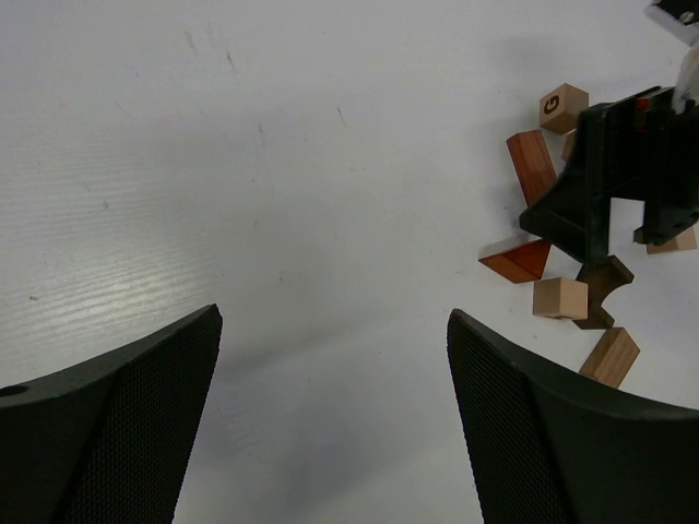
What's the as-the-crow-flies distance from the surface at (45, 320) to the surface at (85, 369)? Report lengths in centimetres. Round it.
Approx. 18cm
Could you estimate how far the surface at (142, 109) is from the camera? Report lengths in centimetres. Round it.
Approx. 27cm
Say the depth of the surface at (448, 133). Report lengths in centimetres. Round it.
Approx. 36cm
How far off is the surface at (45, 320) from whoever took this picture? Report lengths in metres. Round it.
Approx. 0.24m
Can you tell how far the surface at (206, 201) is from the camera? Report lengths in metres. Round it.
Approx. 0.28m
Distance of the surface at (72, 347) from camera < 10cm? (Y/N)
N
